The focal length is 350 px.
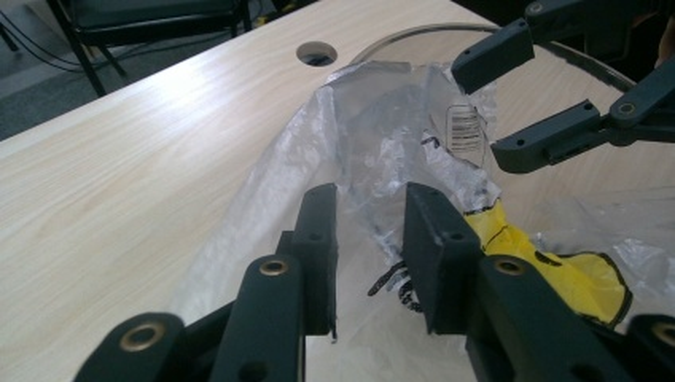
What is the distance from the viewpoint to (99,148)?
0.314 m

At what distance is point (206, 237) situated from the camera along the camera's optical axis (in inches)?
10.86

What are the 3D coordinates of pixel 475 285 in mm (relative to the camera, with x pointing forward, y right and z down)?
(73, 29, 20)

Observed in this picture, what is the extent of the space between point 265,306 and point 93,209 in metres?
0.290

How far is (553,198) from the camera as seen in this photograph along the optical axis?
1.075 ft

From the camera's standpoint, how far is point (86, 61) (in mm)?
883

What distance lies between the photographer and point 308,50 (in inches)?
16.76

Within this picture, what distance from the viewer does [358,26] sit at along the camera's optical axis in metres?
0.462

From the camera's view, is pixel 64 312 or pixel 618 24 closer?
pixel 618 24

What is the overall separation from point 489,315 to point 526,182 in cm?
31.3

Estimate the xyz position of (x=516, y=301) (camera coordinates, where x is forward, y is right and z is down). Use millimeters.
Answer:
(60, 31, 19)

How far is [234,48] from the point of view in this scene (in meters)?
0.413

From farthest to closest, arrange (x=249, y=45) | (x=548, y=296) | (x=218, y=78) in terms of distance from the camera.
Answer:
(x=249, y=45) → (x=218, y=78) → (x=548, y=296)

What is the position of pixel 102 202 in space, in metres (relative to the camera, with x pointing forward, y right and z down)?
(0.285, -0.195, 0.010)

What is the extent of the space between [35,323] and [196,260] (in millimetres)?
107

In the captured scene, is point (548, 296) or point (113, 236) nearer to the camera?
point (548, 296)

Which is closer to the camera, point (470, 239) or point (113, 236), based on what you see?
point (470, 239)

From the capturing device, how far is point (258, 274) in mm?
69

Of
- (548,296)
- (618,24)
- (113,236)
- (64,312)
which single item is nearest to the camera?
(548,296)

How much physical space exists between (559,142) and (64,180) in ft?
1.181

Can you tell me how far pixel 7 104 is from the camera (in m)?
1.178

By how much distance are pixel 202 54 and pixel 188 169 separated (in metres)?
0.167

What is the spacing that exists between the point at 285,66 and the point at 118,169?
0.209 m
